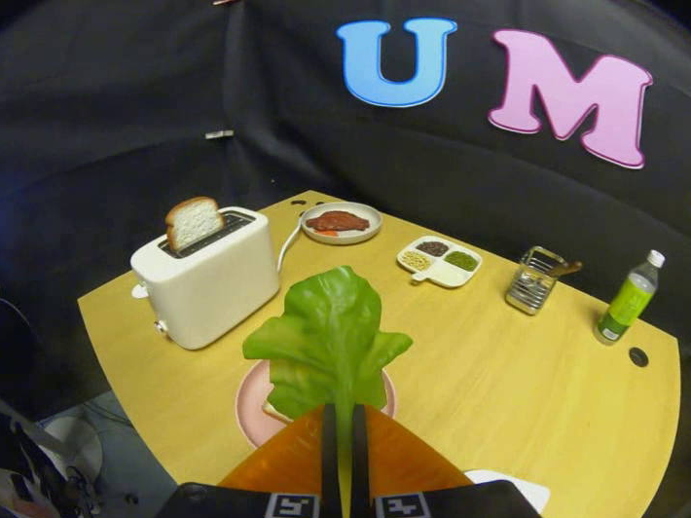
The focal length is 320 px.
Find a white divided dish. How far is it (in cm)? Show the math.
Location: (439, 261)
Edges: (400, 252), (475, 271)
Apparent size = √((475 - 400)² + (271 - 252)²) = 77 px
Actual size ≈ 16.0 cm
Depth = focal length · actual size / apparent size = 320 · 16.0 / 77 = 66.5 cm
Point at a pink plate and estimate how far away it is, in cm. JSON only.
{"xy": [248, 399], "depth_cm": 34.8}
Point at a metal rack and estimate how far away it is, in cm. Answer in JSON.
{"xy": [535, 280], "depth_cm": 51.0}
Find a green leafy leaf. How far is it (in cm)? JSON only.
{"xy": [332, 335], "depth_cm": 16.5}
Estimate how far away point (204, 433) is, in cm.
32.9
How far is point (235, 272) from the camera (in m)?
0.441
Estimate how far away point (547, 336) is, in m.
0.466
